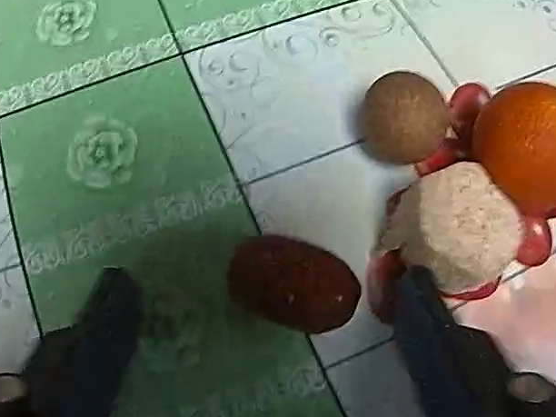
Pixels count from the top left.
Operator: How wide does the red date measure? (in mm)
Robot: 19
Operator: What's the camera depth reading for the red date? (in mm)
Robot: 112
Operator: The red date, length end to end? (in mm)
Robot: 29
